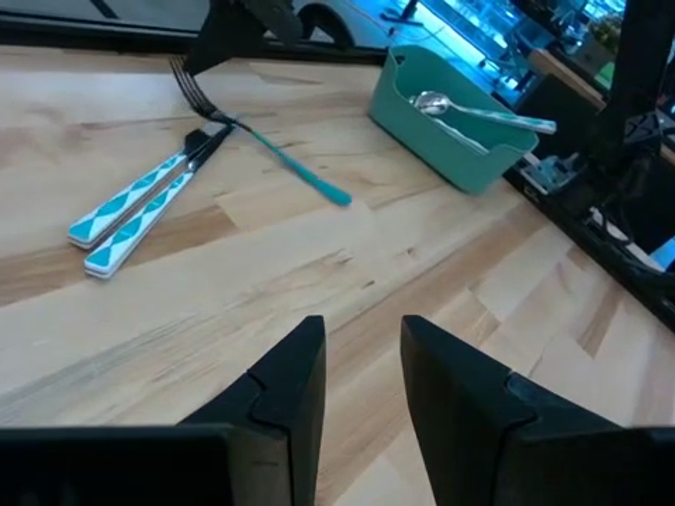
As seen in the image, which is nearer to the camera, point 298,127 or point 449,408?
point 449,408

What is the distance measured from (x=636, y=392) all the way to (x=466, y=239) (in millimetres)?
222

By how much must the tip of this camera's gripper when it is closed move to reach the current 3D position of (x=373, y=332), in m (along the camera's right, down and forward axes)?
(0.019, 0.038, 0.224)

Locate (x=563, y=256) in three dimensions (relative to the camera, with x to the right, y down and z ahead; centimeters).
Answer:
(28.5, 0.4, 58.5)

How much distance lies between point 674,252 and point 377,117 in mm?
1850

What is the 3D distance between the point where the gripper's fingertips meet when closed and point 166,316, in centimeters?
18.3

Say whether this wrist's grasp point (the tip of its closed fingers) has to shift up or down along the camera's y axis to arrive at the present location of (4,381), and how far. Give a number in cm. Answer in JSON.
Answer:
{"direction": "down", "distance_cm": 3.8}

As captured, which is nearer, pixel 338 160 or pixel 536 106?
pixel 338 160

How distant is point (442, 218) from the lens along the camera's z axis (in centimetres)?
49.8

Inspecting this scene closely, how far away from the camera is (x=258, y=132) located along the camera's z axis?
1.425 feet

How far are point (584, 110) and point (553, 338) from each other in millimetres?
1522

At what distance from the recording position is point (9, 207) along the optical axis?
254 millimetres

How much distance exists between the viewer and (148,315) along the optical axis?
0.253m

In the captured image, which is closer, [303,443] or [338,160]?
[303,443]

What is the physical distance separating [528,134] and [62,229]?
54.0 cm

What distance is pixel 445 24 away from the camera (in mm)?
4202

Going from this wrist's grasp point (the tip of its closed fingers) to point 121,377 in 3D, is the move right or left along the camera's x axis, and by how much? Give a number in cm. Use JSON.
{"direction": "left", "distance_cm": 11.5}

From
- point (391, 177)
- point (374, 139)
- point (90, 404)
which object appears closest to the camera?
point (90, 404)

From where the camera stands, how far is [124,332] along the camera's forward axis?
0.239 m

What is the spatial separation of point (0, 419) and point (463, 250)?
0.402 meters

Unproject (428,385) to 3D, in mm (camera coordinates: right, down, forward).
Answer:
(17, 25, 86)

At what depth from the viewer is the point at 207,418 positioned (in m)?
0.060

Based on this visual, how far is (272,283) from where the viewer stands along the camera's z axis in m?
0.316

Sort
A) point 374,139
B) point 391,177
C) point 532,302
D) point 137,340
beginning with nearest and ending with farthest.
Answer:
point 137,340 → point 532,302 → point 391,177 → point 374,139

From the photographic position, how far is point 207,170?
0.361 metres

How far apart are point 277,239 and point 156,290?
10.7 centimetres

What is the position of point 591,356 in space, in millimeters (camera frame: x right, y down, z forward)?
(251, 103, 457)
